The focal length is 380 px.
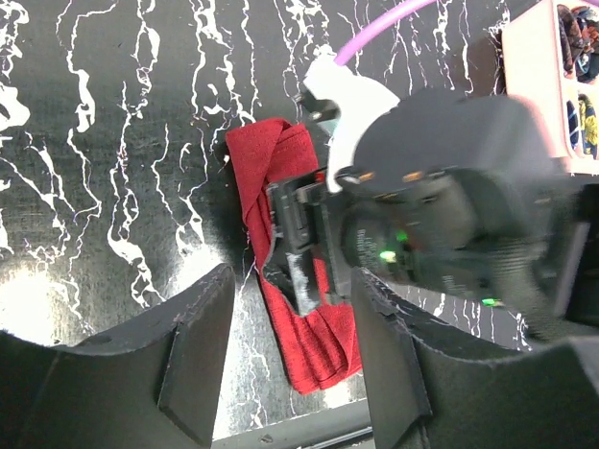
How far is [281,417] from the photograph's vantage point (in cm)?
36.1

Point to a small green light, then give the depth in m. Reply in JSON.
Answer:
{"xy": [387, 255], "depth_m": 0.221}

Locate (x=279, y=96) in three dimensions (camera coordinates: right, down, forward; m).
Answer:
(-0.020, -0.133, 0.387)

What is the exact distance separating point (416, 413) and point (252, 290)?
0.29 metres

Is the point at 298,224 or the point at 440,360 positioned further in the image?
the point at 298,224

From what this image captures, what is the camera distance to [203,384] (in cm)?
10.0

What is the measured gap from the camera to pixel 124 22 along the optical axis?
32.8 cm

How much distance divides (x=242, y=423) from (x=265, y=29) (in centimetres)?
39.0

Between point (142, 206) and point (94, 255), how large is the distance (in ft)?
0.18

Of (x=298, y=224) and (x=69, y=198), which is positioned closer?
(x=298, y=224)

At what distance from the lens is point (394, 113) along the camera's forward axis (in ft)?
0.53

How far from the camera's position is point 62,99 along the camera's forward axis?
302 millimetres

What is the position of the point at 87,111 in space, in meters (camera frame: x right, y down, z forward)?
(-0.176, -0.094, 0.310)

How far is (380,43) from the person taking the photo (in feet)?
1.48

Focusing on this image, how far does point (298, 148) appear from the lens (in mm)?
365

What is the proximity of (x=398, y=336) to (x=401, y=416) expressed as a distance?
18 mm

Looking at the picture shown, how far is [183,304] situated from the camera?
3.93 inches

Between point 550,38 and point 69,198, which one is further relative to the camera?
point 550,38
